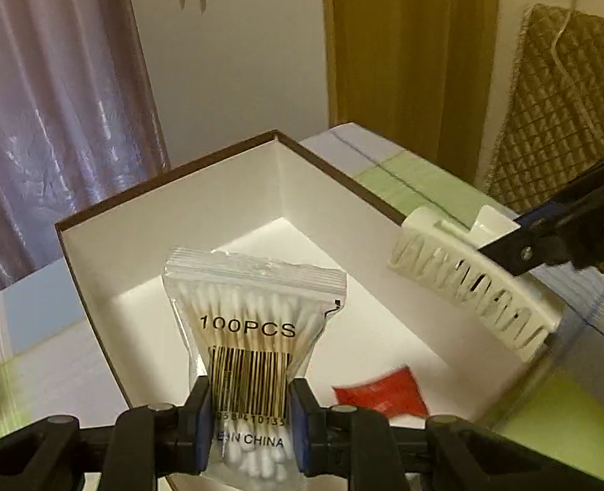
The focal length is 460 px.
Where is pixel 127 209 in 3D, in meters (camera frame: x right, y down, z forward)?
(-0.159, -0.035, 0.400)

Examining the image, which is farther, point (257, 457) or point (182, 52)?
point (182, 52)

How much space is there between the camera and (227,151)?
0.443 metres

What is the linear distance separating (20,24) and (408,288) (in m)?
1.169

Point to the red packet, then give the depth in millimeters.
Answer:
(379, 393), 337 millimeters

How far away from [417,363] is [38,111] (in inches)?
47.64

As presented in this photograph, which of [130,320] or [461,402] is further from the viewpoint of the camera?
[130,320]

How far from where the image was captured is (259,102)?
0.831 meters

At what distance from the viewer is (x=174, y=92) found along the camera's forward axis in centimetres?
112.6

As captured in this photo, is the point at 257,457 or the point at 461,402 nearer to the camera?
the point at 257,457

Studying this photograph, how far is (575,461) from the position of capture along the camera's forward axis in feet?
0.987

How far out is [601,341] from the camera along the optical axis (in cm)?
38.6

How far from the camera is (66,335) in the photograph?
0.412 meters

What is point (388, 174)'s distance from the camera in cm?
59.5

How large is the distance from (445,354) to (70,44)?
1205 millimetres

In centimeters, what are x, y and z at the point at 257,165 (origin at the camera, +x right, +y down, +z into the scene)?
(-4.5, -8.3, 46.6)

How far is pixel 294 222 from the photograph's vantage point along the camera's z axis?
51.7 cm

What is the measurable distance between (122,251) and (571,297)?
46.6 centimetres

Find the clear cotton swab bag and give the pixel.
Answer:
(253, 343)
